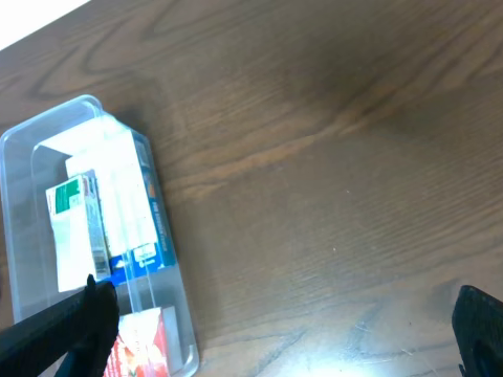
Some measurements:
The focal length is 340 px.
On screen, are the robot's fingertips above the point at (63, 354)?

Yes

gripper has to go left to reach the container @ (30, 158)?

Yes

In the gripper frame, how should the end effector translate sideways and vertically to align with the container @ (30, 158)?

29 cm left, 6 cm down

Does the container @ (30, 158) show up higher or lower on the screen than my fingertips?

Higher

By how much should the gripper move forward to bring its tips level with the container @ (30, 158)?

29 cm

